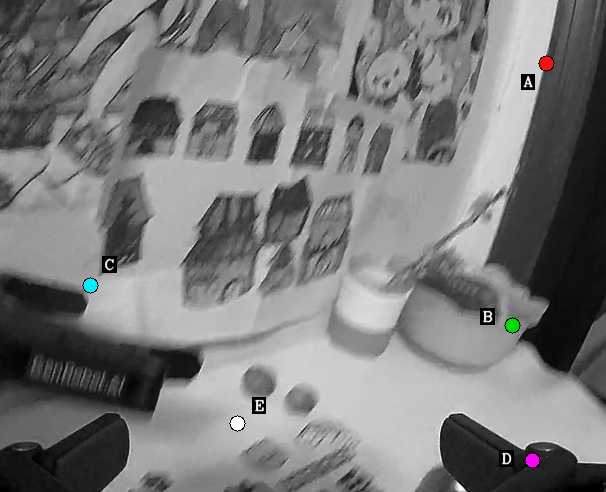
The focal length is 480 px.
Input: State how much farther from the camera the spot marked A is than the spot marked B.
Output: 8.9 centimetres
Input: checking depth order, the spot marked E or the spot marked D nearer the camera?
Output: the spot marked D
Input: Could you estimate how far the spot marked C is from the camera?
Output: 36.7 centimetres
